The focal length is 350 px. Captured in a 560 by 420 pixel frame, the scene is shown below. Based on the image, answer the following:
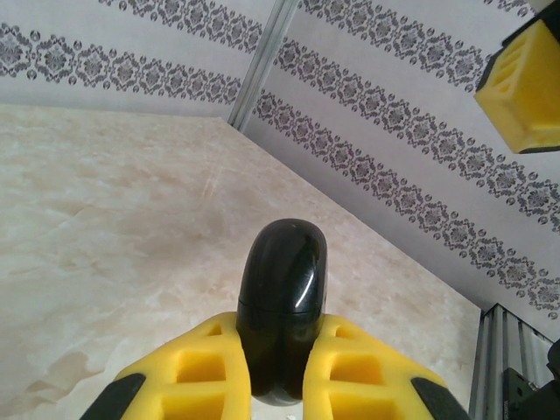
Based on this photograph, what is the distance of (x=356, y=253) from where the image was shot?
585mm

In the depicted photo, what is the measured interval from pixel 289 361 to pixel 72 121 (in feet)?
1.910

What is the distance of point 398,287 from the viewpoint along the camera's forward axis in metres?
0.553

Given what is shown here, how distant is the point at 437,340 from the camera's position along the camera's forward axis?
47.4 cm

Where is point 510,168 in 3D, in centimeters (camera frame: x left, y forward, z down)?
(-43.1, 62.1, -8.1)

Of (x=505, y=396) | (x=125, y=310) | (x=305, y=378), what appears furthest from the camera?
(x=505, y=396)

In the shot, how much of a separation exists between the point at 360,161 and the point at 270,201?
278 millimetres

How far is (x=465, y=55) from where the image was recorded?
62.9cm

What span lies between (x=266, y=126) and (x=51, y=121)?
1.660 feet

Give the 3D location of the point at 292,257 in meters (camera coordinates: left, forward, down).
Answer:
(-0.004, 0.079, 0.010)

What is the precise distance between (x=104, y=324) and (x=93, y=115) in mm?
429

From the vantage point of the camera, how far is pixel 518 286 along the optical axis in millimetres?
644

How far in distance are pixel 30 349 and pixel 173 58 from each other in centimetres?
59.5

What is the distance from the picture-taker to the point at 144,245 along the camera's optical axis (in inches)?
14.91

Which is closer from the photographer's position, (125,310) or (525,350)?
(125,310)

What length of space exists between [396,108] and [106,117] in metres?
0.561

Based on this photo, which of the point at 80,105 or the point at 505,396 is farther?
the point at 80,105

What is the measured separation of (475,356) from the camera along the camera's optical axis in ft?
1.606

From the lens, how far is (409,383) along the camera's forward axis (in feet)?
0.198

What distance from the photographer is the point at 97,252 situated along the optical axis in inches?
13.41

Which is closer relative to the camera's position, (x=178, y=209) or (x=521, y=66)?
(x=521, y=66)

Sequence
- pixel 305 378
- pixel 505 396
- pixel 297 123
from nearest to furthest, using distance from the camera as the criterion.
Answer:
1. pixel 305 378
2. pixel 505 396
3. pixel 297 123

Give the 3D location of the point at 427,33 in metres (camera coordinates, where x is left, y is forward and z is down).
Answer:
(-0.295, 0.657, -0.345)
